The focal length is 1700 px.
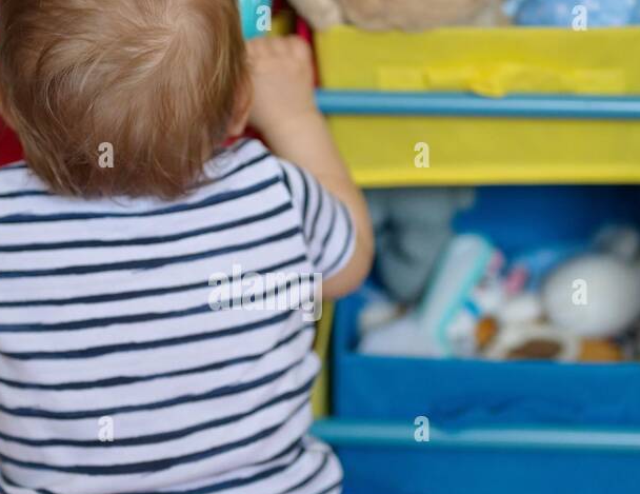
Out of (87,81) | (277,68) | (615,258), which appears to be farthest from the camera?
(615,258)

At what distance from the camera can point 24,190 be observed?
1.31m

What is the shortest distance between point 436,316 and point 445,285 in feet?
0.11

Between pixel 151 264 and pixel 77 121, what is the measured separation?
0.42 ft

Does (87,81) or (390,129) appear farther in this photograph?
(390,129)

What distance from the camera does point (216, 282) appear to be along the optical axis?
1.30m

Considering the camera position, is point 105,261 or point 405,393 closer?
point 105,261

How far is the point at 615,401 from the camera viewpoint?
1589 millimetres

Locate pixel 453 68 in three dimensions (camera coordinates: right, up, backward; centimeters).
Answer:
(12, 16, -156)

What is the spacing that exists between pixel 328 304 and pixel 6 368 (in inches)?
15.2

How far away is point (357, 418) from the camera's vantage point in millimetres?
1599

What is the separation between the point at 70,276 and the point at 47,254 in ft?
0.08

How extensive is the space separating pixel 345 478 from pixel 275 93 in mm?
348

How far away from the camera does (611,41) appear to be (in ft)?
5.09

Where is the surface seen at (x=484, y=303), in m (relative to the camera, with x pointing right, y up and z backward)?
(0.17, -0.06, -1.76)

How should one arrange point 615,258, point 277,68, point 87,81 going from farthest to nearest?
point 615,258
point 277,68
point 87,81

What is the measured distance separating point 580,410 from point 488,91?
1.02ft

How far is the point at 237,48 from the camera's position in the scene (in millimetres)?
1279

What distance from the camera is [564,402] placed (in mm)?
1591

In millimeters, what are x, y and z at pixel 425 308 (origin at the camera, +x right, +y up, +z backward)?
(107, -62, -1721)

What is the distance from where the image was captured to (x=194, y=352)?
1.30 metres

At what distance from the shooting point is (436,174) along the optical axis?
1.58 meters

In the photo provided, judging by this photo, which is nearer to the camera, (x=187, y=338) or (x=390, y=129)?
(x=187, y=338)
